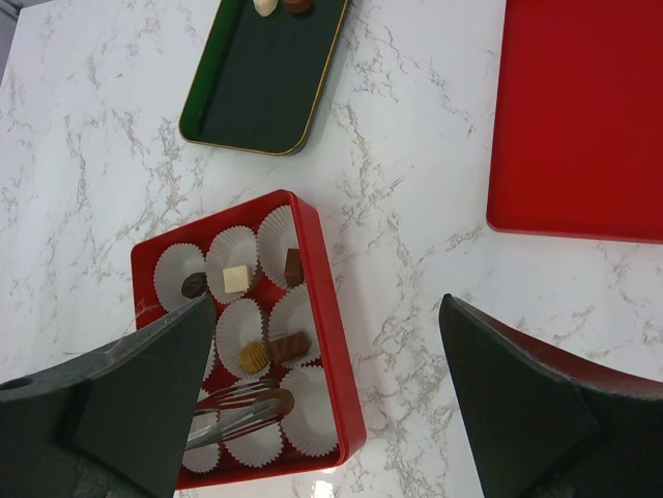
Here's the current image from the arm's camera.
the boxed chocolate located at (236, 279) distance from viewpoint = 434 millimetres
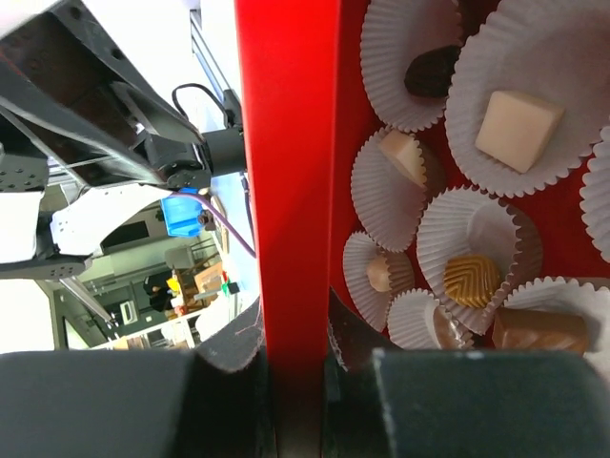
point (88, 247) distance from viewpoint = 545 millimetres
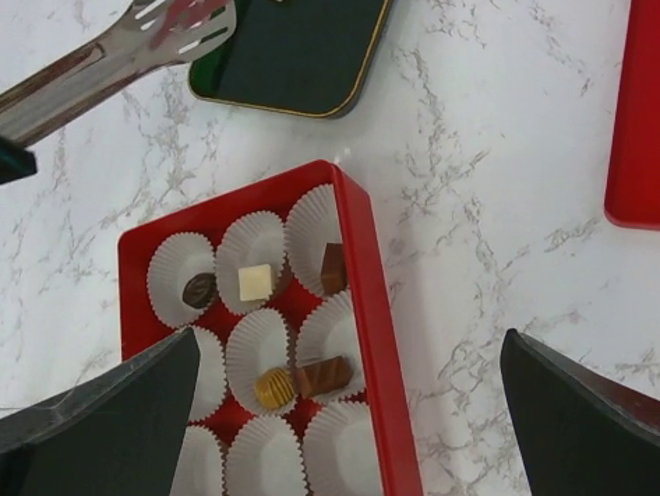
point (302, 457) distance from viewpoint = 370 millimetres
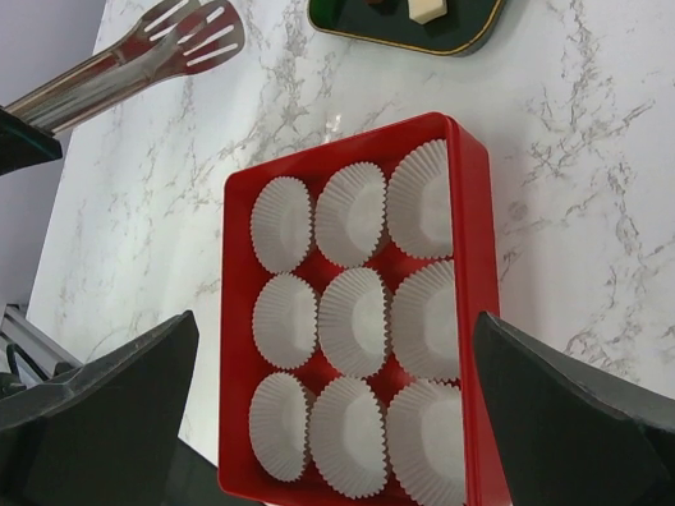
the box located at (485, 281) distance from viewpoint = 305 millimetres
